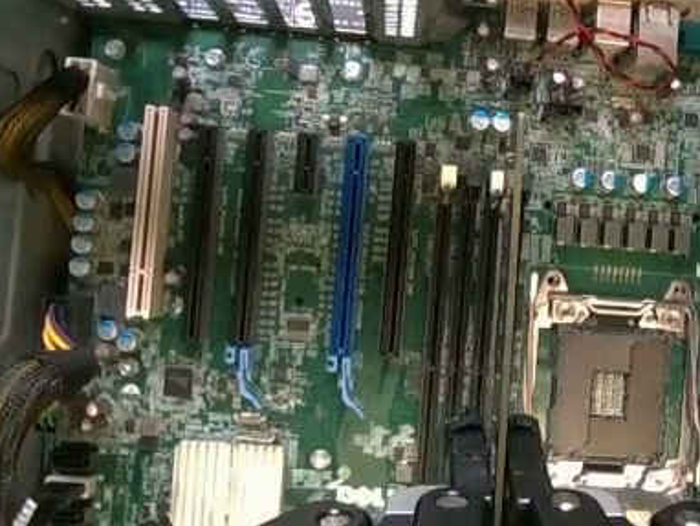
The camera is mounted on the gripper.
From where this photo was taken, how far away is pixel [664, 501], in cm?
29.6 cm or so.

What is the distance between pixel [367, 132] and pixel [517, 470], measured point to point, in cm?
The distance is about 20.4 cm.

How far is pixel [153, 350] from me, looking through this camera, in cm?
I'd estimate 31.3 cm.

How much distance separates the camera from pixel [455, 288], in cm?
Looks like 30.4 cm.

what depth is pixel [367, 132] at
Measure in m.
0.309 m from the camera.

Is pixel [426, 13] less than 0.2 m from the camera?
No

